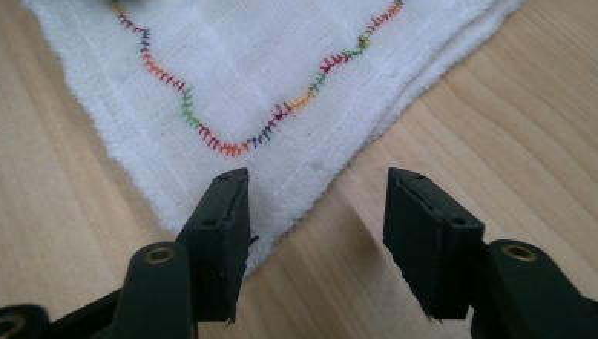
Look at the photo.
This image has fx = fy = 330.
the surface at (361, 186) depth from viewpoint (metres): 0.12
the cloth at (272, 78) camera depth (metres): 0.13
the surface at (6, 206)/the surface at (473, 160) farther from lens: surface at (473, 160)
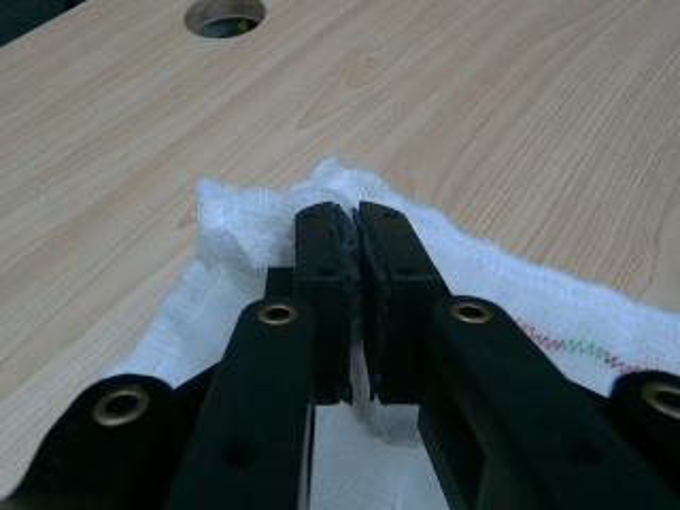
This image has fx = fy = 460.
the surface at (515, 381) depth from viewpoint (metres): 0.06
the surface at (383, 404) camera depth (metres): 0.09
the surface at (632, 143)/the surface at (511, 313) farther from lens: surface at (632, 143)
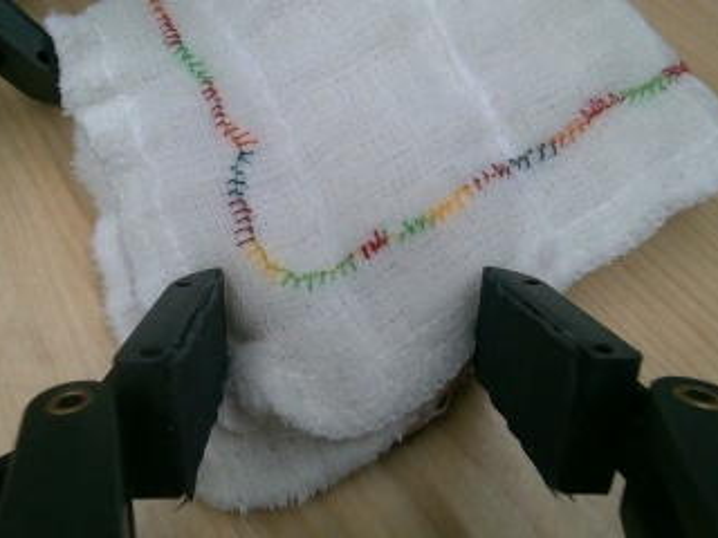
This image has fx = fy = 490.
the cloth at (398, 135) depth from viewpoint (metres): 0.10
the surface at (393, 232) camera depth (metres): 0.09
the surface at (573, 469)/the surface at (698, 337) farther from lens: surface at (698, 337)
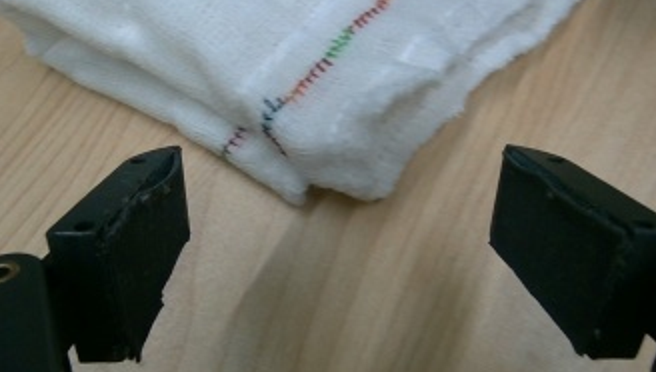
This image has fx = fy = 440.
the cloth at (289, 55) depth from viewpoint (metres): 0.13
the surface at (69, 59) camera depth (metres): 0.15
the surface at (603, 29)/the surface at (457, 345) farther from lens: surface at (603, 29)
